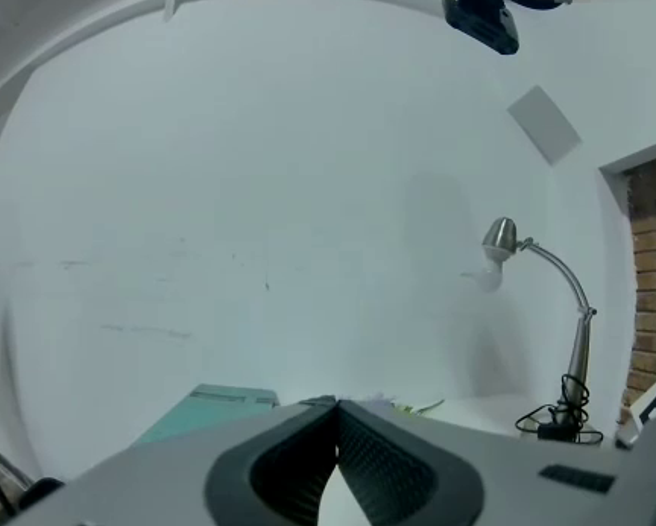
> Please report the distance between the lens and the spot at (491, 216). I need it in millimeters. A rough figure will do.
The camera is 507 mm from the spot at (491, 216).
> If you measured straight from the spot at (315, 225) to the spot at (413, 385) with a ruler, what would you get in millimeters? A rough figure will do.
407 mm or so.
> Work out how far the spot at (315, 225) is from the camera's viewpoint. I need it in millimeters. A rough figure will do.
About 470 mm from the camera.
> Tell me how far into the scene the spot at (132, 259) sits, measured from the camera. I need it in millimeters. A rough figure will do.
The depth is 437 mm.
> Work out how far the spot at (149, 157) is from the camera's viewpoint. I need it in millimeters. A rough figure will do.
469 mm.
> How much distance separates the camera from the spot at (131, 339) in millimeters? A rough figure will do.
I'd say 412 mm.
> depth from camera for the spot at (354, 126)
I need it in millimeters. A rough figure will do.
It's roughly 510 mm from the lens.
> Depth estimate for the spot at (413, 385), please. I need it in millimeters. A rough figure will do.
Roughly 440 mm from the viewpoint.
